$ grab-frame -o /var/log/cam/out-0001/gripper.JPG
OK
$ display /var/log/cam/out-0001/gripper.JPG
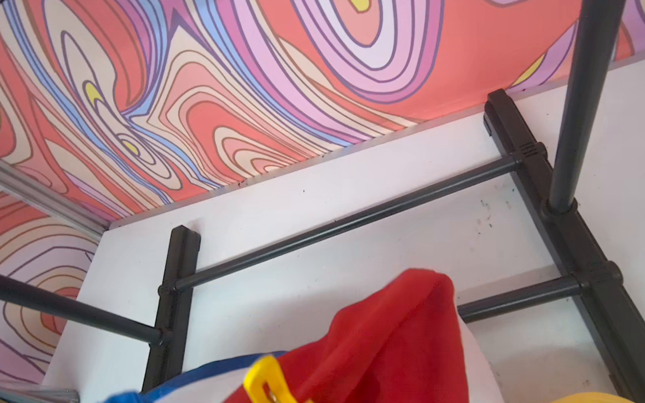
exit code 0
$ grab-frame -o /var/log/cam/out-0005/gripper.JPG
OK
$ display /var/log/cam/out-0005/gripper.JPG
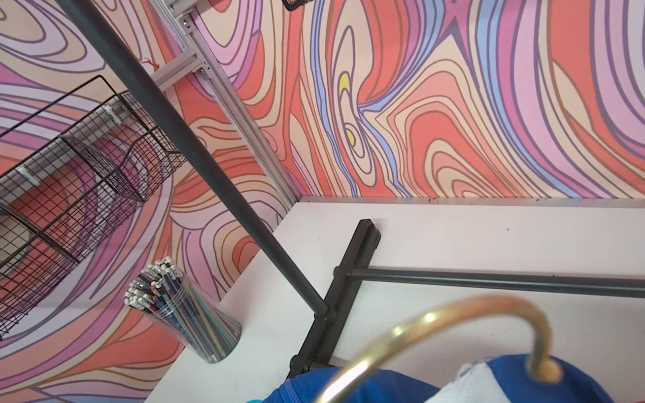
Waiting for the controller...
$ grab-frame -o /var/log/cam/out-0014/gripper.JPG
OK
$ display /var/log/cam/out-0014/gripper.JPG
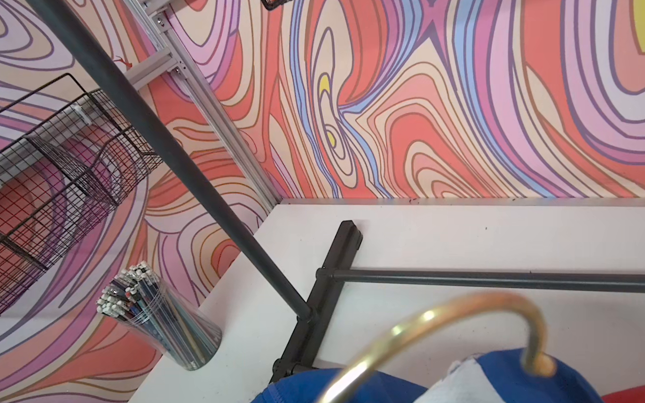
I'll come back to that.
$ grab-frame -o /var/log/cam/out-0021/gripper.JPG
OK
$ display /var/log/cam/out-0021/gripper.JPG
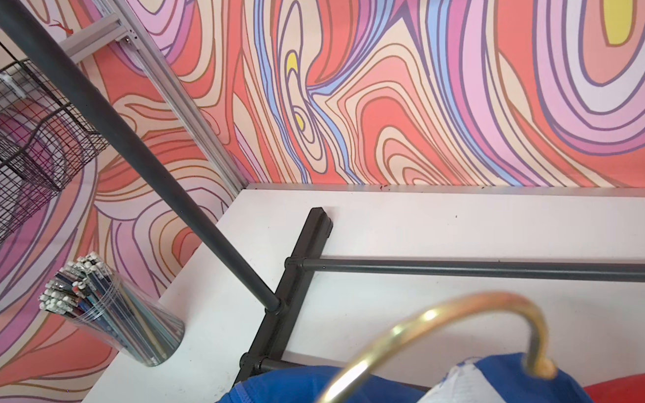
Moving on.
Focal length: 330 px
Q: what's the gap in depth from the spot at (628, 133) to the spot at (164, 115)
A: 0.359 meters
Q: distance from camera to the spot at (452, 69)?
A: 0.474 meters
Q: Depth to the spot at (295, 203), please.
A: 0.721 meters
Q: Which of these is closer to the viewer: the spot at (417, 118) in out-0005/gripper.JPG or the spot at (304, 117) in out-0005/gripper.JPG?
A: The spot at (417, 118) in out-0005/gripper.JPG
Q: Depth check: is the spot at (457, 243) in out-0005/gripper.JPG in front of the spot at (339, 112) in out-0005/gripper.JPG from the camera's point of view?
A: Yes
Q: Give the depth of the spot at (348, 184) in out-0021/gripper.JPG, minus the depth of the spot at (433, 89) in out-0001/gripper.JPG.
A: 0.191 meters
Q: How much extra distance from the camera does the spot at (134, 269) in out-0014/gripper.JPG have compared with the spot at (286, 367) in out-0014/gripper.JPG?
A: 0.094 meters
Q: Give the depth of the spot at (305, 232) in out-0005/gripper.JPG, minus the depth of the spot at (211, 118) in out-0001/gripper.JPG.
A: 0.151 meters
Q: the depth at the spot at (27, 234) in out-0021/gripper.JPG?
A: 0.583 meters
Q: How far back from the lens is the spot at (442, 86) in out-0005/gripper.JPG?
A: 0.520 meters
